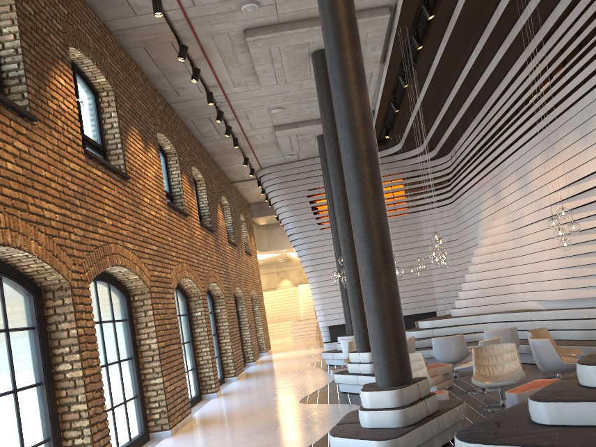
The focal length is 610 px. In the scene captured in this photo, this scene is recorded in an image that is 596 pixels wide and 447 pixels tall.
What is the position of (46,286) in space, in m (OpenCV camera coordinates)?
(-2.61, 0.65, 6.37)

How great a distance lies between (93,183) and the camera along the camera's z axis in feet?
25.0

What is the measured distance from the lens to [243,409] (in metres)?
10.5

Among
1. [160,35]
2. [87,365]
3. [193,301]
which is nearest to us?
[87,365]

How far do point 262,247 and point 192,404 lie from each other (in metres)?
20.0

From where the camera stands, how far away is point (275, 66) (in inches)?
451

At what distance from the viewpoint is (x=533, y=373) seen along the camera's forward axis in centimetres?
974

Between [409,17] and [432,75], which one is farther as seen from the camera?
[432,75]

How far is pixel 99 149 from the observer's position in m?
8.88

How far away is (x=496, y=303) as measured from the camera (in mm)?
12673

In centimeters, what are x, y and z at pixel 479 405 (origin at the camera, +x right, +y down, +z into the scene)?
(239, 239, 786)

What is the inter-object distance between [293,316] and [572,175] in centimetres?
2904

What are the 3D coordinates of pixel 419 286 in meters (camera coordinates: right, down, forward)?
(3.67, 1.90, 18.32)

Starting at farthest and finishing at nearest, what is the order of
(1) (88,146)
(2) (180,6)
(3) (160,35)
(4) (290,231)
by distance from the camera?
(4) (290,231) > (3) (160,35) > (2) (180,6) > (1) (88,146)

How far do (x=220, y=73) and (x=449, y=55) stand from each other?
4232mm

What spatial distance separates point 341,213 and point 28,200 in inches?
230

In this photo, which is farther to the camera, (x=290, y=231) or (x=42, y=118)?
(x=290, y=231)

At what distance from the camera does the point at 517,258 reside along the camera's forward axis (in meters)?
12.2

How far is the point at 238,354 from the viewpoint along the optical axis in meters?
16.4

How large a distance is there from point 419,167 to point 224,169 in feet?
19.4

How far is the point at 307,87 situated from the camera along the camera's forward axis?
13.2m

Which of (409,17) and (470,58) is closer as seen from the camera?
(409,17)

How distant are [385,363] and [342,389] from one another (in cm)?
501
